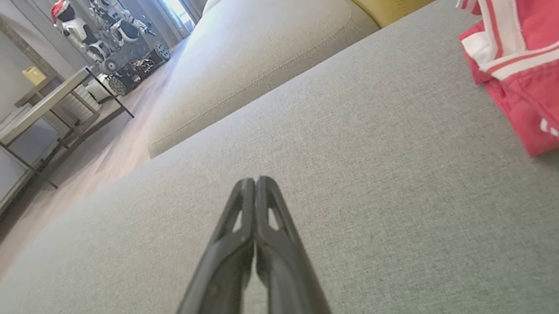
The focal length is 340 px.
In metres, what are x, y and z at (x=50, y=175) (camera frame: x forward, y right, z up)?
(2.510, -1.819, -0.148)

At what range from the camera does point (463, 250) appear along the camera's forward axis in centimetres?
19.1

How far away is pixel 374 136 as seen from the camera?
0.28 m

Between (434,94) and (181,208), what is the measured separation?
26.8cm

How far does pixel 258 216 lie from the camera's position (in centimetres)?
8.6

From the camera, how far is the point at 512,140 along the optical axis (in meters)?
0.22

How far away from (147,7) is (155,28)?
0.27 metres

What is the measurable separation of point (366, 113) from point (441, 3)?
21.4cm

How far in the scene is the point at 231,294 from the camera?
6.8cm

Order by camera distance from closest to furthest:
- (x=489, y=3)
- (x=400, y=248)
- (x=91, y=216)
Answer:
(x=400, y=248) < (x=489, y=3) < (x=91, y=216)

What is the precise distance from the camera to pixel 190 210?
1.136 ft

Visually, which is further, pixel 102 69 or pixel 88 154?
pixel 102 69

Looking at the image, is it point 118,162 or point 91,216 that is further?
point 118,162

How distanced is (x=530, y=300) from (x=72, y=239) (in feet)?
1.74

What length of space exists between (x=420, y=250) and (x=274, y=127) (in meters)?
0.22

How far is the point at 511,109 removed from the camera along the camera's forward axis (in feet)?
0.69

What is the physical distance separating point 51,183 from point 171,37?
87.65 inches

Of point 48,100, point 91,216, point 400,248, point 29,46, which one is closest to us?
point 400,248

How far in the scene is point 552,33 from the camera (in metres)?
0.21

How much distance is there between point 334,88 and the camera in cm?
37.7

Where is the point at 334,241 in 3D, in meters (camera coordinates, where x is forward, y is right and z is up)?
(0.234, 0.038, -0.058)

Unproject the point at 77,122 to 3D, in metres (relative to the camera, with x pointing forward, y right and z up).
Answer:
(3.118, -1.968, 0.338)
